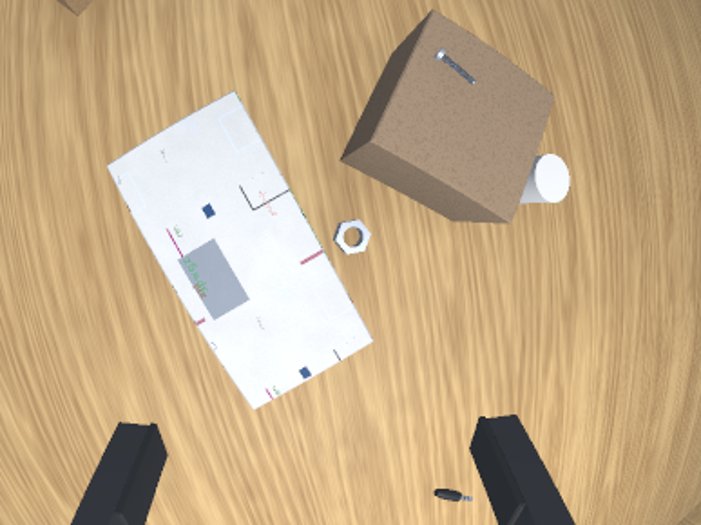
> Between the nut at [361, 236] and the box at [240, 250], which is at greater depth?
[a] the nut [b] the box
a
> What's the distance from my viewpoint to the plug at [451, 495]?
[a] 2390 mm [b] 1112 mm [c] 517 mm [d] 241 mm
d
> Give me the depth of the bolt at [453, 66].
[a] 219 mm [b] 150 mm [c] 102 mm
b
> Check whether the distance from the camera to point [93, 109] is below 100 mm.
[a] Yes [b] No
b
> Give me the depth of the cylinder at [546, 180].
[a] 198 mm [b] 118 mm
a
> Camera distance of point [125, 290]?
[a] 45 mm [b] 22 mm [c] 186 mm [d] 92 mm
c
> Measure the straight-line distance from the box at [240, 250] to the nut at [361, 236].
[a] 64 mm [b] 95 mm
a
